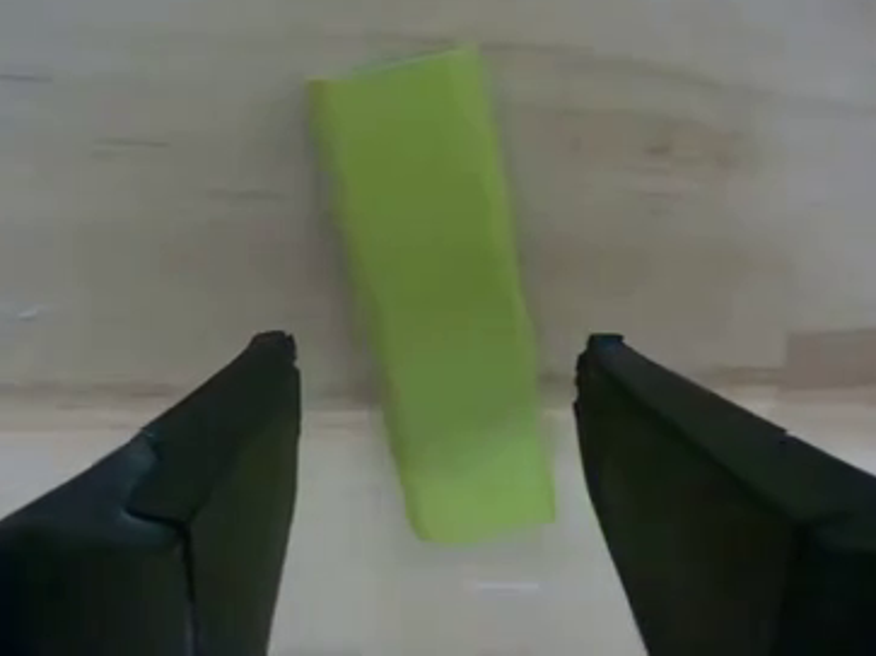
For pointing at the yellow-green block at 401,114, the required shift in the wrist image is up.
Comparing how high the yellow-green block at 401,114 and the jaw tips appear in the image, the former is higher.
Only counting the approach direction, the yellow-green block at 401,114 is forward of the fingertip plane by 1 cm.
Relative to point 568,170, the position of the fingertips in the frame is lower.
